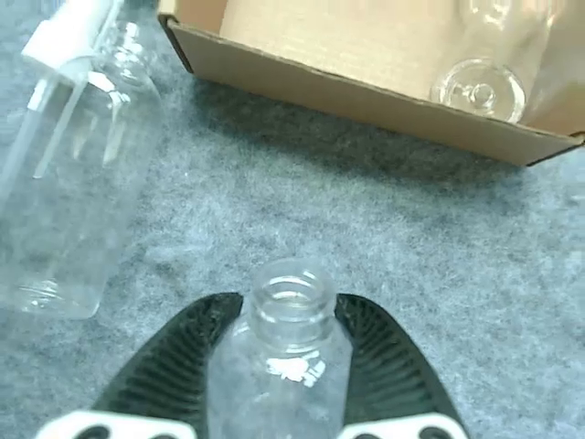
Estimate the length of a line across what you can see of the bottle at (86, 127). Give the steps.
Physical size ≈ 12.9 cm
Endpoints: (25, 310), (121, 23)
Apparent size = sqrt((121 - 25)^2 + (310 - 23)^2) = 303 px
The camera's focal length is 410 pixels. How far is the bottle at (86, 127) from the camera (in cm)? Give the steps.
Depth = focal length * physical size / apparent size = 410 * 12.9 / 303 = 17.5 cm
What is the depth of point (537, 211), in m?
0.171
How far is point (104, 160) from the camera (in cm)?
17.5
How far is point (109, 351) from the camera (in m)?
0.165
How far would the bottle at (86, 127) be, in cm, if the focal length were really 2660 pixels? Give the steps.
Depth = focal length * physical size / apparent size = 2660 * 12.9 / 303 = 113.2 cm
